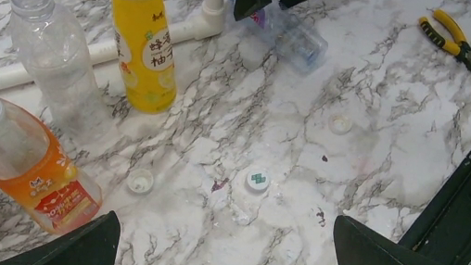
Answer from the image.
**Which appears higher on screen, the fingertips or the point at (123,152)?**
the point at (123,152)

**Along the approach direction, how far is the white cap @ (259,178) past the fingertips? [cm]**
about 21.1 cm

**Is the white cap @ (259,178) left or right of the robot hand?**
right

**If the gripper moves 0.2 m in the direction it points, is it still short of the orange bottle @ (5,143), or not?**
no

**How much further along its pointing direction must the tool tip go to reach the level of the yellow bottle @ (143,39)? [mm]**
about 261 mm

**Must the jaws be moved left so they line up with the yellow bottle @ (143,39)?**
yes

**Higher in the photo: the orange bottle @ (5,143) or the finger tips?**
the orange bottle @ (5,143)

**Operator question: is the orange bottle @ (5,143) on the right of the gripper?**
no

